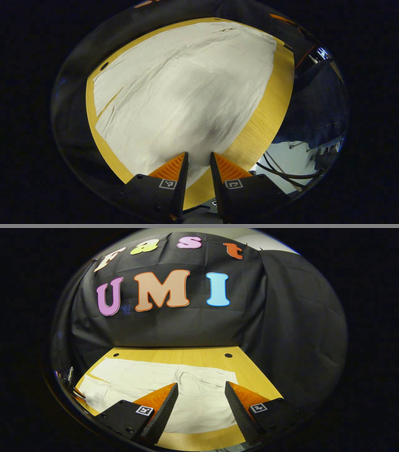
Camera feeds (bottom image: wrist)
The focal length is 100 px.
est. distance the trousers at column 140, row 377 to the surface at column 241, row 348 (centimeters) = 78.4
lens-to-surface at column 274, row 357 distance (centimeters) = 66.7
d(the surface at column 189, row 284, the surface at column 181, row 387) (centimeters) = 67.3
